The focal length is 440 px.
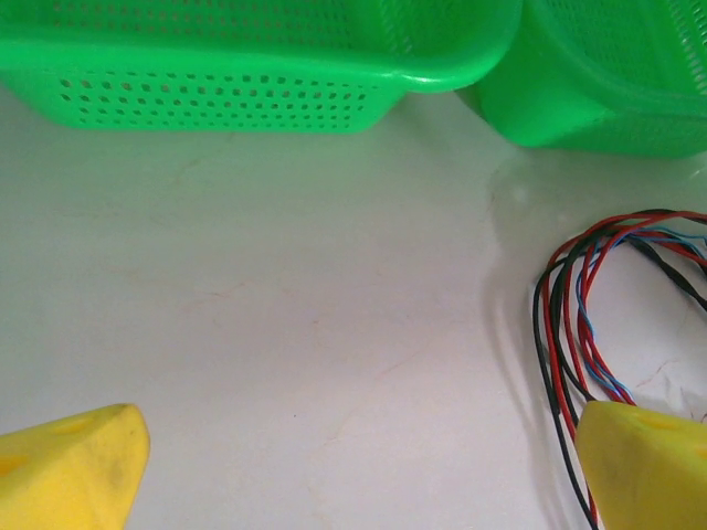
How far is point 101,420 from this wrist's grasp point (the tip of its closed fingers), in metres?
0.05

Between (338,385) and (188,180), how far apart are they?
0.437 feet

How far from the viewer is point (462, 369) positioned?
241 millimetres

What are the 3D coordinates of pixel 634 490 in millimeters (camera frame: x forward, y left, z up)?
(76, -50, -40)

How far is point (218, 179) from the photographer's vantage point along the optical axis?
0.23m

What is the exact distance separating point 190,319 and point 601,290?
253 mm

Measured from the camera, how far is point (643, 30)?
0.37 meters

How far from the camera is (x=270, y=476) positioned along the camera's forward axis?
0.20 metres

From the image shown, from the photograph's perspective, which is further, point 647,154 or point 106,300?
point 647,154

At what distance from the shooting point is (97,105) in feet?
0.62

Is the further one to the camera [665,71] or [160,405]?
[665,71]

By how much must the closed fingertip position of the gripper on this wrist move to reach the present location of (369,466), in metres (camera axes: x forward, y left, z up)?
(0.119, -0.006, -0.065)

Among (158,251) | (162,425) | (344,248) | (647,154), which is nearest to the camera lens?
(162,425)

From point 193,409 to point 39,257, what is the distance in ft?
0.33

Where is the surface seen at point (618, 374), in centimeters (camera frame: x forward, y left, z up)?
(26.8, -16.4, -6.9)

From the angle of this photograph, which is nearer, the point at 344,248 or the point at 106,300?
the point at 106,300

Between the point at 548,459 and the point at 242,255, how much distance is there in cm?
20.1

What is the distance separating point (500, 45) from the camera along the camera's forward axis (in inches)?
7.31

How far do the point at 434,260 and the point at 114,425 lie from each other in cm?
19.9

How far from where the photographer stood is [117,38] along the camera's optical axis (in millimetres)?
136

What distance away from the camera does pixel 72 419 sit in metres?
0.09

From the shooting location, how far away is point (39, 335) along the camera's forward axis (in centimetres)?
19.1

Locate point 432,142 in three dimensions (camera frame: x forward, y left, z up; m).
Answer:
(0.281, -0.051, 0.079)

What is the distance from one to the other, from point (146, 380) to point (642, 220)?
33.0 cm

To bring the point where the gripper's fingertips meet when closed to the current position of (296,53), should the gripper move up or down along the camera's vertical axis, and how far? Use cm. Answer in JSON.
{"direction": "up", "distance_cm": 11.0}

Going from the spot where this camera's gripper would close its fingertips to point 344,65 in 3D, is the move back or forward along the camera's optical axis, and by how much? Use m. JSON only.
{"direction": "forward", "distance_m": 0.065}

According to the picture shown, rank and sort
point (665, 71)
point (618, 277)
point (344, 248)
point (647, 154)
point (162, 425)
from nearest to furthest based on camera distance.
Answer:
point (162, 425) → point (344, 248) → point (618, 277) → point (647, 154) → point (665, 71)
